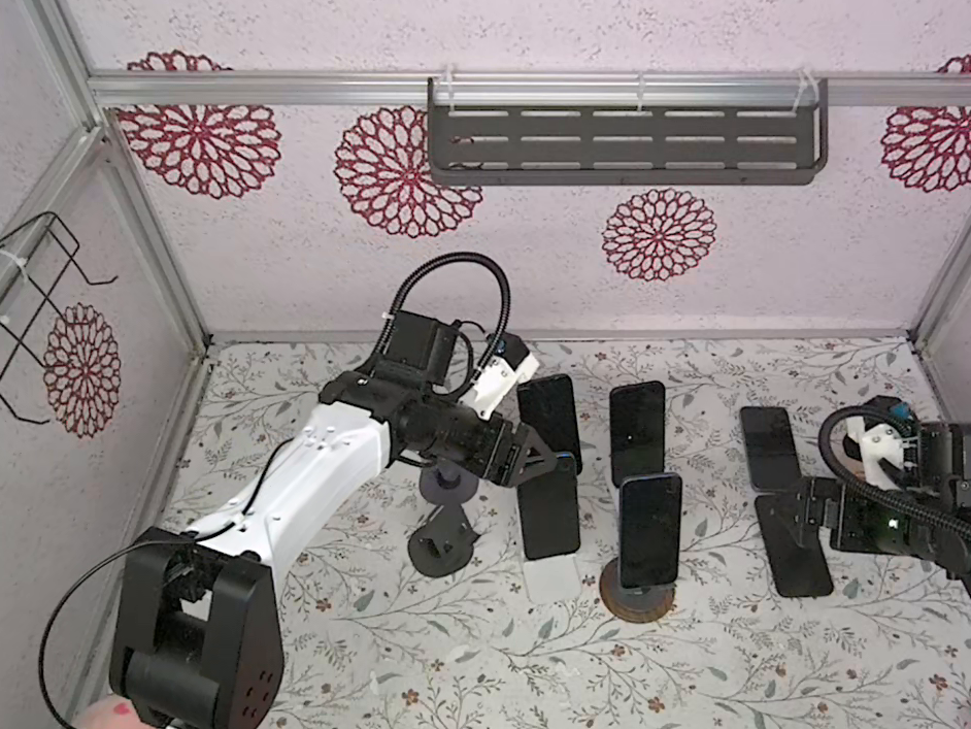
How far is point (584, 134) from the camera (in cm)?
95.4
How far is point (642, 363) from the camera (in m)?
1.21
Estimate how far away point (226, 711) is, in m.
0.48
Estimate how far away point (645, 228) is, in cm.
114.4
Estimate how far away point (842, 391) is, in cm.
117.1
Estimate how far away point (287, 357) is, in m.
1.21
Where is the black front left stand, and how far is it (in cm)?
(446, 540), 94.6 cm
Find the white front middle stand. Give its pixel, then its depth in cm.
(554, 581), 95.8 cm
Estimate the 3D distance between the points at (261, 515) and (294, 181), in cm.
68.5
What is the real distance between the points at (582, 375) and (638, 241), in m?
0.22
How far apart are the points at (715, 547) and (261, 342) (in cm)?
78.1
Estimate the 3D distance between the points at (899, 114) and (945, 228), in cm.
23.0
